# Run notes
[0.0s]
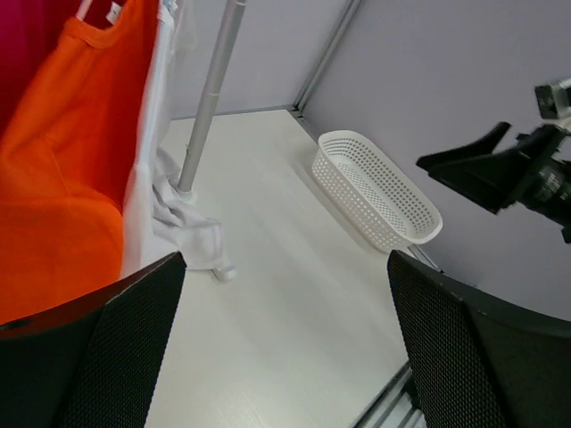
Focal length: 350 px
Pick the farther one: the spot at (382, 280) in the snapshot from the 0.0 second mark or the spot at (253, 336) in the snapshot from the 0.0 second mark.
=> The spot at (382, 280) in the snapshot from the 0.0 second mark.
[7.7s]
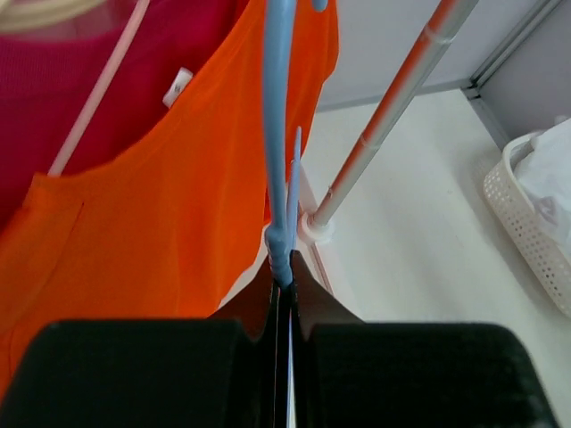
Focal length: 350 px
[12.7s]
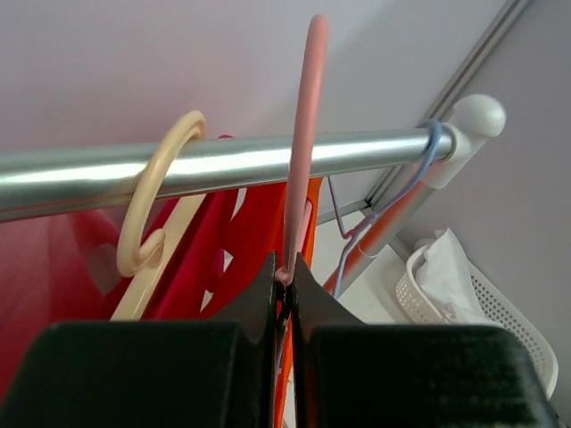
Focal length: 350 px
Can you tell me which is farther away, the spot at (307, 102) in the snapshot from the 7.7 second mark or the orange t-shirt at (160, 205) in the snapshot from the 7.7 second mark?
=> The spot at (307, 102) in the snapshot from the 7.7 second mark.
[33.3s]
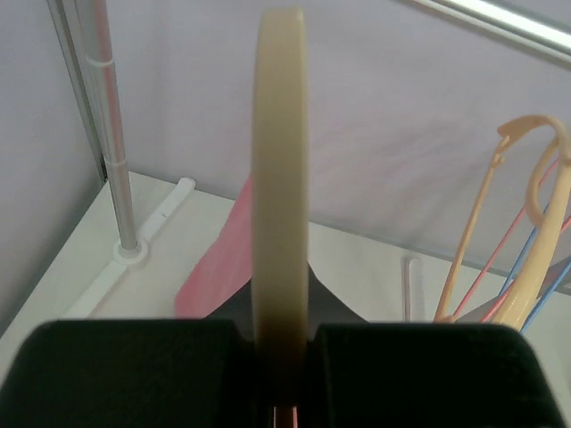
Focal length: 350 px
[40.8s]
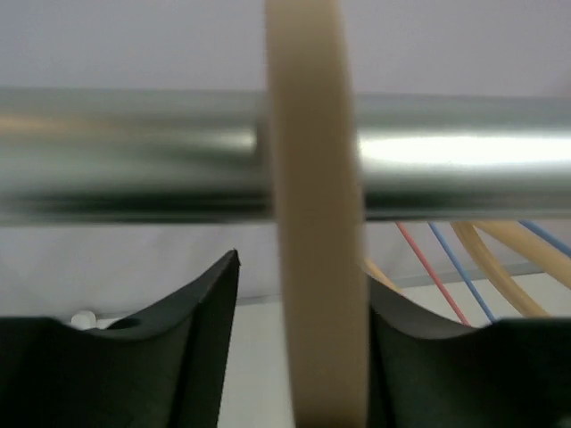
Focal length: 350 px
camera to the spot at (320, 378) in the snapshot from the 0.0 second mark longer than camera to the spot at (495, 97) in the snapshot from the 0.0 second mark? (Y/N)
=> N.
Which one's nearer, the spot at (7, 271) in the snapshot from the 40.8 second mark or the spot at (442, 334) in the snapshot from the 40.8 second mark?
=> The spot at (442, 334) in the snapshot from the 40.8 second mark.
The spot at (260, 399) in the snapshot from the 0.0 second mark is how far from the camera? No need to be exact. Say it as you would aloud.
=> Fifty centimetres.
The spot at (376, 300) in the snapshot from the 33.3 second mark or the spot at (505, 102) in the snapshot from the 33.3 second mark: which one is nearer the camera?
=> The spot at (505, 102) in the snapshot from the 33.3 second mark.
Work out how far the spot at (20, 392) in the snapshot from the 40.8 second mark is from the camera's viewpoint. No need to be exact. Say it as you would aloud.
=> Three centimetres.
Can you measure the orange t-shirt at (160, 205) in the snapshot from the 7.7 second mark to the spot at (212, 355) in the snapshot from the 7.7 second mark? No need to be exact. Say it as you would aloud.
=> Twenty-one centimetres.
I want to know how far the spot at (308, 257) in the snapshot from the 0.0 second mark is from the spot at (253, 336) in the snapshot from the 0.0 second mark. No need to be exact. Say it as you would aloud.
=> Twenty-one centimetres.
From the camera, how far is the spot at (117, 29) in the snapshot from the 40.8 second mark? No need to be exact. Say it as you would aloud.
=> Twenty-four centimetres.
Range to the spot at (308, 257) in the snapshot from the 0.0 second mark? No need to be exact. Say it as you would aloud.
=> Seventy-one centimetres.
